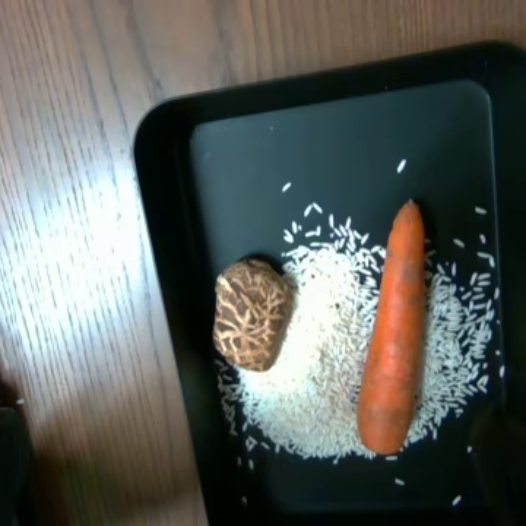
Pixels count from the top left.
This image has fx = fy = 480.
For the TCP to aim directly at the black tray @ (x=446, y=108), the required in-plane correction is 4 inches right and 1 inch up.
The gap between the jaw tips and the carrot @ (x=390, y=370) is about 7 inches.
Only counting the approach direction, the black tray @ (x=446, y=108) is forward of the fingertip plane by 7 inches.
